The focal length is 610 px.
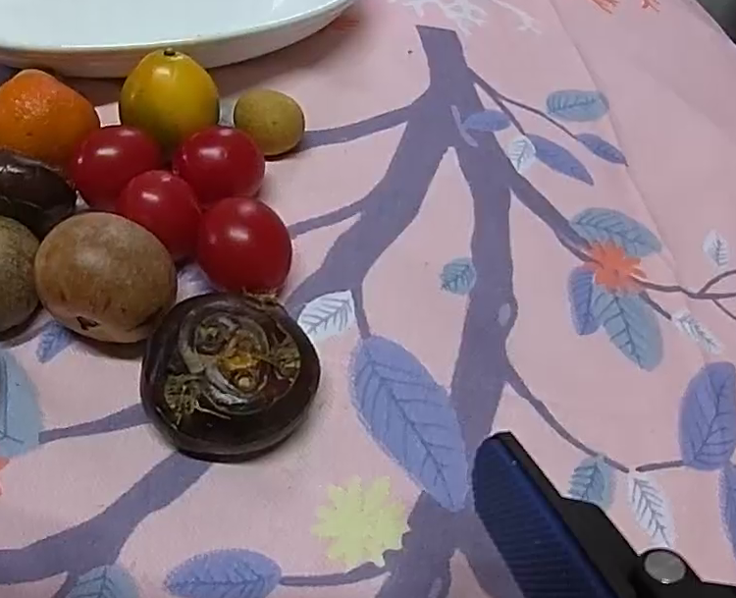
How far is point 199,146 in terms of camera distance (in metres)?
0.194

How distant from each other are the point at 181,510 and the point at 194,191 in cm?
10.5

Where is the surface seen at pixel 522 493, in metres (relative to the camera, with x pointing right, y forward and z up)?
(0.027, 0.095, -0.032)

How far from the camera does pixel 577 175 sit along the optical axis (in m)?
0.257

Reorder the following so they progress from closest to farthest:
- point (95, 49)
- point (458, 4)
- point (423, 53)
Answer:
point (95, 49) → point (423, 53) → point (458, 4)

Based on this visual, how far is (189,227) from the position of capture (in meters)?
0.180

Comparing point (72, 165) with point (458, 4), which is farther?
point (458, 4)

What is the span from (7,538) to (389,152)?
0.647 feet

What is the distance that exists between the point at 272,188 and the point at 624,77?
0.232 meters

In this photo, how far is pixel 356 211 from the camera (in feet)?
0.719

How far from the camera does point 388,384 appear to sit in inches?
6.95

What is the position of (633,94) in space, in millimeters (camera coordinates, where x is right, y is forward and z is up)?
(157, 307, 110)

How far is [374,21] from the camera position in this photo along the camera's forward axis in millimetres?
316

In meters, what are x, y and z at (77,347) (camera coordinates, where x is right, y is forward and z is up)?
(-0.087, 0.166, -0.015)

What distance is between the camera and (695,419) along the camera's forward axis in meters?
0.182

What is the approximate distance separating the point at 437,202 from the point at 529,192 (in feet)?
0.142

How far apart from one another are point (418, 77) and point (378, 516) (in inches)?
8.36

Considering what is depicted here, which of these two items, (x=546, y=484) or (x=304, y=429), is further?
(x=304, y=429)

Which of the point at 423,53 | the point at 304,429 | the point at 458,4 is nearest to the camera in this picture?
the point at 304,429

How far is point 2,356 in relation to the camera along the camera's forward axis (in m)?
0.157

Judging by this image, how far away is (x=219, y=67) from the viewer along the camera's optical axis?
0.263 meters

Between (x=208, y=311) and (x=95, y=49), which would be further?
(x=95, y=49)

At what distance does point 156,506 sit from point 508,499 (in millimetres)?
91
